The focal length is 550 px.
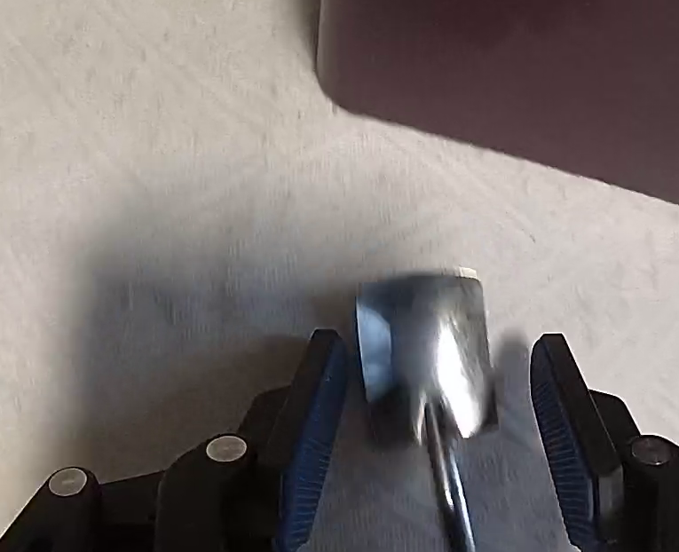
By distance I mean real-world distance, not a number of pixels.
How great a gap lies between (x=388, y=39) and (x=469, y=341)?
76mm

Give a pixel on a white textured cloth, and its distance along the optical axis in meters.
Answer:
[79,45], 0.152 meters

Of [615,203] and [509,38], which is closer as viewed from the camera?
[509,38]

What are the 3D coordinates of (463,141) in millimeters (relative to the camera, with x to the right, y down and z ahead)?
(36, -39, 152)

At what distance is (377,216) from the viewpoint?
143 millimetres

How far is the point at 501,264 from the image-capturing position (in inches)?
5.60

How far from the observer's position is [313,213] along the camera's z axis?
0.465ft

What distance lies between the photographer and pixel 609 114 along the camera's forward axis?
0.124 metres

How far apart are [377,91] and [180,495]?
11.3 centimetres

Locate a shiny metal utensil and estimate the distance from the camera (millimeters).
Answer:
(434, 356), 119 millimeters

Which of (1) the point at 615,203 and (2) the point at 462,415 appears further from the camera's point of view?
(1) the point at 615,203

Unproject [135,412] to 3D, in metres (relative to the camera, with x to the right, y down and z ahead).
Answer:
(-0.049, 0.033, 0.122)

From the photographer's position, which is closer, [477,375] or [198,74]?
[477,375]

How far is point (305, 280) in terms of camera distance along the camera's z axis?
13.6cm

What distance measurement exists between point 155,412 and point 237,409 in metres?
0.020

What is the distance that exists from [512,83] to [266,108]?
0.069 meters

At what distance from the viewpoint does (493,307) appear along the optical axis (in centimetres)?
13.8

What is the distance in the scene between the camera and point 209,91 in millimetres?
150

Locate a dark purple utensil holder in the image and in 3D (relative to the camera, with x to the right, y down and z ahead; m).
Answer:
[611, 19], at (0.057, -0.054, 0.096)

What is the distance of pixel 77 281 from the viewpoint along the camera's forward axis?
13.0 cm
